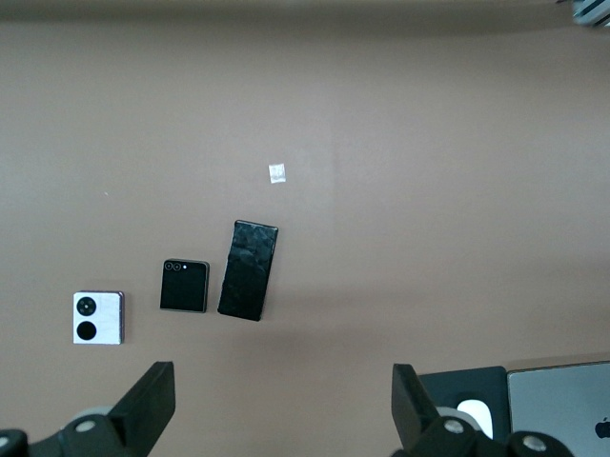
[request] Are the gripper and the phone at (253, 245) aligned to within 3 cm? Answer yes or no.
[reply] no
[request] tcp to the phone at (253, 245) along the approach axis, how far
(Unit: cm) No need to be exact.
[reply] 44 cm
